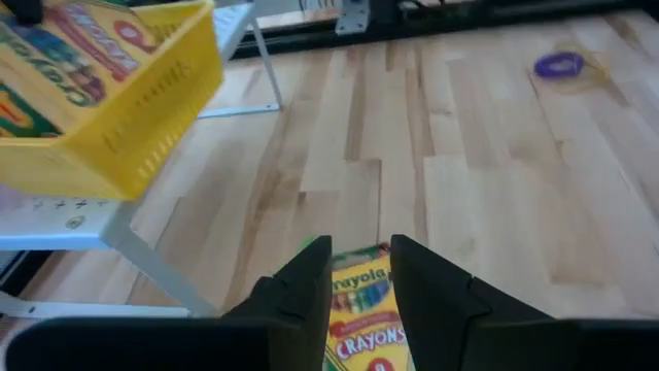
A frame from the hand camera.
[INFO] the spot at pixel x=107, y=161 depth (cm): 17.2
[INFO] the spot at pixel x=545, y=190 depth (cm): 30.3
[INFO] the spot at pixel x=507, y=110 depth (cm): 38.3
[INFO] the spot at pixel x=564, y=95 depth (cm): 38.2
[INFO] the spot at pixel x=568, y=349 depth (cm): 3.8
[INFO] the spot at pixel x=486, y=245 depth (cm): 27.8
